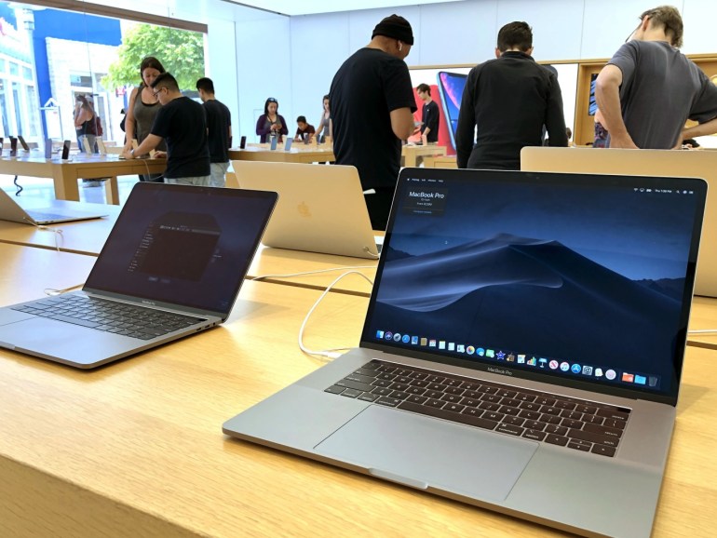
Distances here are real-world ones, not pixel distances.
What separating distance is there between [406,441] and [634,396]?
0.26 meters

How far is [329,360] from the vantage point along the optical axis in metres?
0.84

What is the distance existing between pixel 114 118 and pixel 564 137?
8.17m

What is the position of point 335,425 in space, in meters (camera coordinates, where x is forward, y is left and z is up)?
(0.62, 0.02, -0.16)

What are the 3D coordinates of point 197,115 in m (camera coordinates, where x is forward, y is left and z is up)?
(3.75, 0.98, 0.93)

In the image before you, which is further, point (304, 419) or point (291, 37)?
point (291, 37)

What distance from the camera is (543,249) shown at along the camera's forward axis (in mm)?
758

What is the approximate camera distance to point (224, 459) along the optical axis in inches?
23.4

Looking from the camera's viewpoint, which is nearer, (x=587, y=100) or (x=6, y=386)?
(x=6, y=386)

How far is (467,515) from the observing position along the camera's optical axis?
0.50 meters

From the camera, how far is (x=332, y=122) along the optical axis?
2494mm

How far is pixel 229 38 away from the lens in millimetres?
10703

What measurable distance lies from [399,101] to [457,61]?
7431 millimetres

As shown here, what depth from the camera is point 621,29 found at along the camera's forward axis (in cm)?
806

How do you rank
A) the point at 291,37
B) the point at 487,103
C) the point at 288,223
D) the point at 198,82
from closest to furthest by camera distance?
1. the point at 288,223
2. the point at 487,103
3. the point at 198,82
4. the point at 291,37

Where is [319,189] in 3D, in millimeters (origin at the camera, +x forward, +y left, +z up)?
(1384, 87, 178)

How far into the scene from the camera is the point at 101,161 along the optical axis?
4129 millimetres

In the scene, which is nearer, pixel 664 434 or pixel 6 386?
pixel 664 434

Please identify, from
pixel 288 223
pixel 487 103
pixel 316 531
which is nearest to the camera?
pixel 316 531

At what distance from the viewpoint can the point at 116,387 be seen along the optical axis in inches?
29.9

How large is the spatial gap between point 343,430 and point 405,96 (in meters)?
1.90

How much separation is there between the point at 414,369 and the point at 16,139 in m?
5.28

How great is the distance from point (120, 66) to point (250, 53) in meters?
2.60
